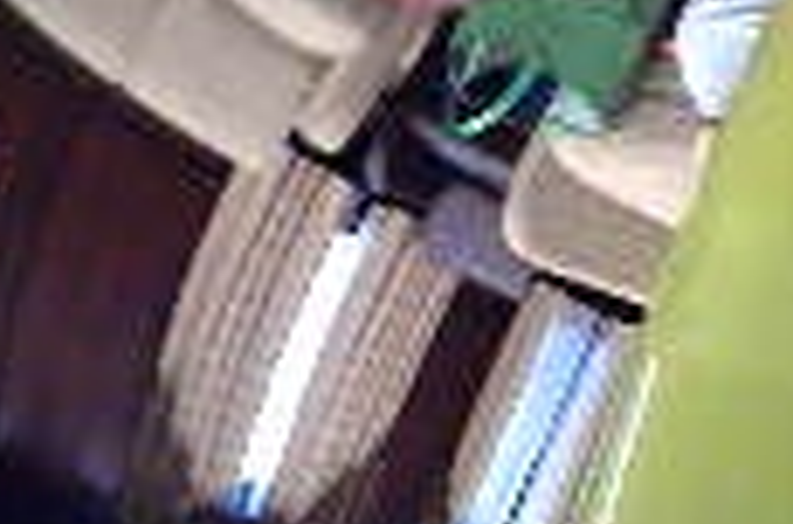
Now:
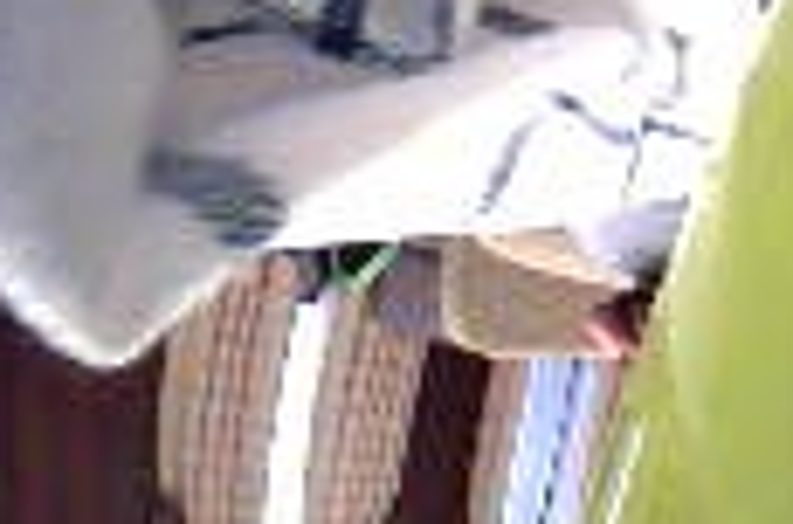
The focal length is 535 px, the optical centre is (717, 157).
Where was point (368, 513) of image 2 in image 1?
[356, 444]
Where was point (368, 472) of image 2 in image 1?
[366, 404]
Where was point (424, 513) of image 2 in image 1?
[411, 456]
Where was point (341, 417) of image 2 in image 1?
[354, 344]
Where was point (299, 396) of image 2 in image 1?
[319, 315]
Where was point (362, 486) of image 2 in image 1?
[356, 416]
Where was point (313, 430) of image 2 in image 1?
[324, 352]
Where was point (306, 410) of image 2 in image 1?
[322, 330]
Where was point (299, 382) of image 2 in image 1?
[324, 300]
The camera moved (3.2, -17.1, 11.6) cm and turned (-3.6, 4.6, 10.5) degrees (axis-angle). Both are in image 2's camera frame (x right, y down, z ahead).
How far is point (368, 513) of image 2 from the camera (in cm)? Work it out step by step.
Same point in image 1: (356, 444)
Lens distortion: too large to triangulate
Depth by eye ≈ 253.6 cm
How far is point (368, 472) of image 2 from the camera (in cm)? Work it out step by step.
Same point in image 1: (366, 404)
Lens distortion: too large to triangulate
Depth by eye ≈ 258.2 cm
